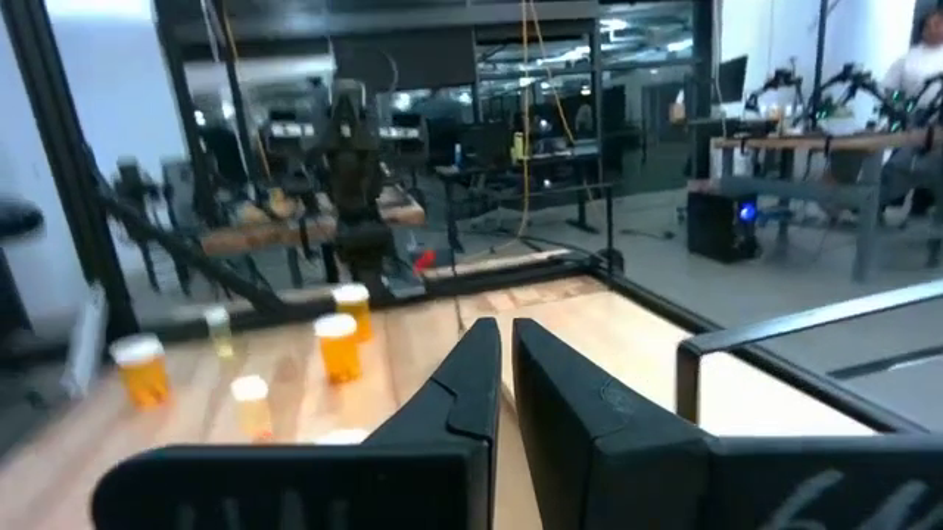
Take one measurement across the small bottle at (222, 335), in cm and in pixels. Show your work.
Real size ≈ 6.8 cm
Edges: (214, 309), (229, 356)
Size in pixels = √((229 − 214)² + (356 − 309)²) = 49 px
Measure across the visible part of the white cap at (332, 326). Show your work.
Real size ≈ 4.8 cm
Edges: (314, 326), (355, 326)
Size in pixels = 355 − 314 = 41 px
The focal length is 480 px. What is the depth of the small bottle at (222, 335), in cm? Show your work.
Depth = focal length × real size / size in pixels = 480 × 6.8 / 49 = 66.6 cm
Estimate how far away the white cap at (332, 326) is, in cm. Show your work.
Depth = focal length × real size / size in pixels = 480 × 4.8 / 41 = 56.2 cm
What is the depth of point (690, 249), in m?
3.811
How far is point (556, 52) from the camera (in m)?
4.681
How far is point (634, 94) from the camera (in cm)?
486.3
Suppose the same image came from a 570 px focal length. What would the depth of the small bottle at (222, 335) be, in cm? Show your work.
Depth = focal length × real size / size in pixels = 570 × 6.8 / 49 = 79.1 cm
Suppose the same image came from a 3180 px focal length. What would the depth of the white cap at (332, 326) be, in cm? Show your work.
Depth = focal length × real size / size in pixels = 3180 × 4.8 / 41 = 372.3 cm
